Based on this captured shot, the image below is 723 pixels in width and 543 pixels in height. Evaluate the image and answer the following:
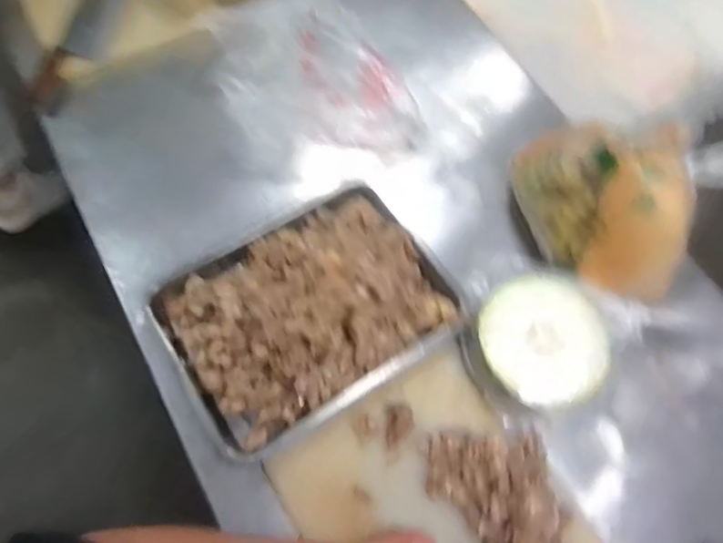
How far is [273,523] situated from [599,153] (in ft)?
2.118

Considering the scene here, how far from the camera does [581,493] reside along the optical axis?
0.733 meters

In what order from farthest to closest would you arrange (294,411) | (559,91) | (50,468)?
(50,468) > (559,91) > (294,411)

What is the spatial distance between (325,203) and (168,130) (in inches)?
11.91

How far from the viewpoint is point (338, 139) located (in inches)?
37.13

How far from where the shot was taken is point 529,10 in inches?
45.69

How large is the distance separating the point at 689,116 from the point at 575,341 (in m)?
0.657

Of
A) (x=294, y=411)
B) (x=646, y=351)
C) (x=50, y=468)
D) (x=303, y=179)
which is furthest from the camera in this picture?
(x=50, y=468)

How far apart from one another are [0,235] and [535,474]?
4.859 ft

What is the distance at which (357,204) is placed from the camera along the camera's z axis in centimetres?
86.9

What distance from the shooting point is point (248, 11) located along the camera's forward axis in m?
1.022

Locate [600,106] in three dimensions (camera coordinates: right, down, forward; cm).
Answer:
(44.8, -31.0, 107.6)

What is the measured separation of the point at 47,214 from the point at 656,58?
4.913 ft

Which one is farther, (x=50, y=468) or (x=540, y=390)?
(x=50, y=468)

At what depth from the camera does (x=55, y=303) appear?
1.519 m

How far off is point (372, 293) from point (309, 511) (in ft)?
0.948

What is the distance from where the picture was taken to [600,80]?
3.606 ft

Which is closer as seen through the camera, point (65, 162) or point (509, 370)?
point (509, 370)

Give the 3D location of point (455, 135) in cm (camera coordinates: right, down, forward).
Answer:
(15.8, -22.9, 96.5)

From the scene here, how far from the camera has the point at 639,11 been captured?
45.76 inches

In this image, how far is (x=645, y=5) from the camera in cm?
116.6

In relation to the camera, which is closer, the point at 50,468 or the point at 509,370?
the point at 509,370

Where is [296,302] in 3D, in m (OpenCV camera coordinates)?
(-0.086, 0.040, 0.756)
